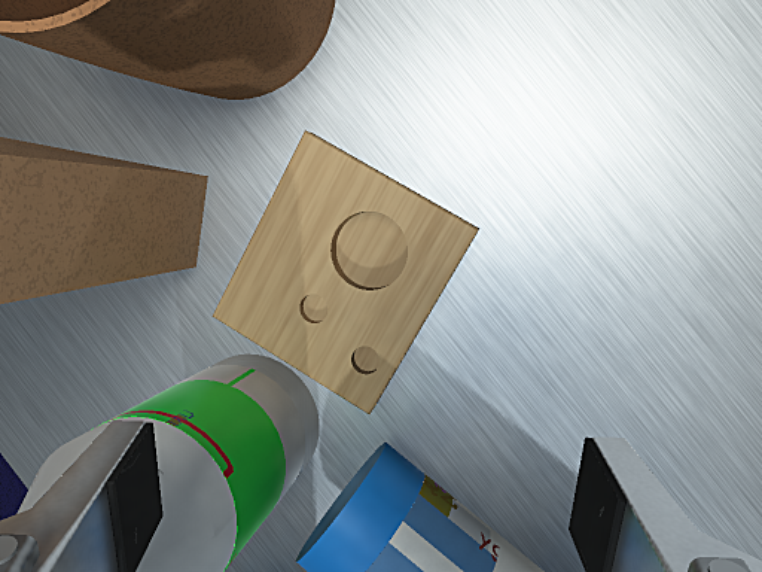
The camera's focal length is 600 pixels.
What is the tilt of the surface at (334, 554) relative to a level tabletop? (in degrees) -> 5
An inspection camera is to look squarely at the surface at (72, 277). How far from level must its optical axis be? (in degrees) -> 0
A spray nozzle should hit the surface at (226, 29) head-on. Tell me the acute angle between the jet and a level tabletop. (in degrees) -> 1
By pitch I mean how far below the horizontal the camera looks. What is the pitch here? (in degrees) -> 76
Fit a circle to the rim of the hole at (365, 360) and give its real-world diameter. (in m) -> 0.01
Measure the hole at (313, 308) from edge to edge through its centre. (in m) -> 0.01
